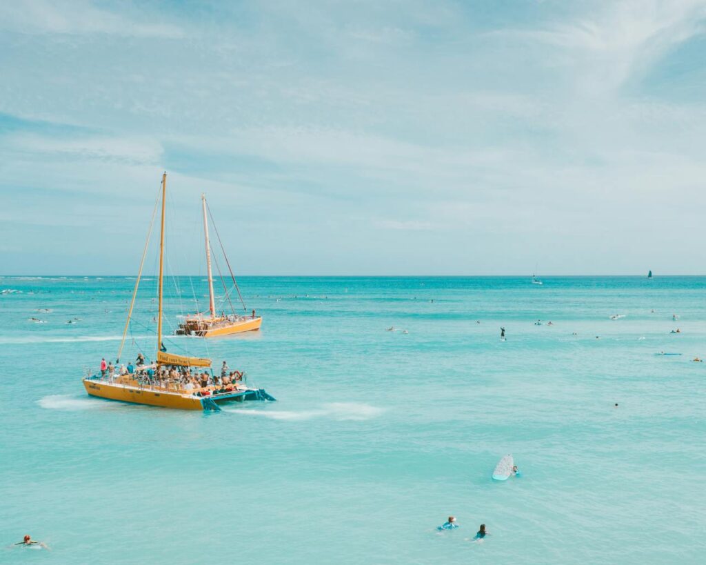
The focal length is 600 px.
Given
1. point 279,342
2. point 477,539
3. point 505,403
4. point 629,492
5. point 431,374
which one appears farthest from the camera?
point 279,342

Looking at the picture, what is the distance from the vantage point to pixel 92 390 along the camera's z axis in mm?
42781

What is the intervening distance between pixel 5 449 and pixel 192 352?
3848 centimetres

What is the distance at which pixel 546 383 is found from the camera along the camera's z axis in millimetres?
48188

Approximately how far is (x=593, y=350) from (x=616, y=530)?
1887 inches

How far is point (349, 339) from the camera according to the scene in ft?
250

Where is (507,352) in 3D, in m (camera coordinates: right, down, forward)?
(16.95, 7.63, 65.25)

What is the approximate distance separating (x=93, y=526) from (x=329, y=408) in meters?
18.8

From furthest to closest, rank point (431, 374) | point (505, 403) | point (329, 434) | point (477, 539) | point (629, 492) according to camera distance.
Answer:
point (431, 374) > point (505, 403) > point (329, 434) > point (629, 492) > point (477, 539)

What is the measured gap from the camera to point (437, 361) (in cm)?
5859

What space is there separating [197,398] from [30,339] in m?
47.2

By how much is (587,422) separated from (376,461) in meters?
14.7

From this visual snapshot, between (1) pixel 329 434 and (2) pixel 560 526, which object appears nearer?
(2) pixel 560 526

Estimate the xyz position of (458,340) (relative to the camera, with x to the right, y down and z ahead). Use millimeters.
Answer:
(13503, 7389, 76000)

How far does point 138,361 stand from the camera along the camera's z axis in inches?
1822

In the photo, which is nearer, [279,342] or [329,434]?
[329,434]

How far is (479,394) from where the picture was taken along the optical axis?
43.8 metres

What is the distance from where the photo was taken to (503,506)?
2441 centimetres

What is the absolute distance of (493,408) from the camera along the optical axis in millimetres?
39406

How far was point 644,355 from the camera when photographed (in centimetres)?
6300

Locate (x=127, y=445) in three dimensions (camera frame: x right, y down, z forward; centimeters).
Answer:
(-1204, 870, 3186)

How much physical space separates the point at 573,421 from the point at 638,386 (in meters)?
13.7
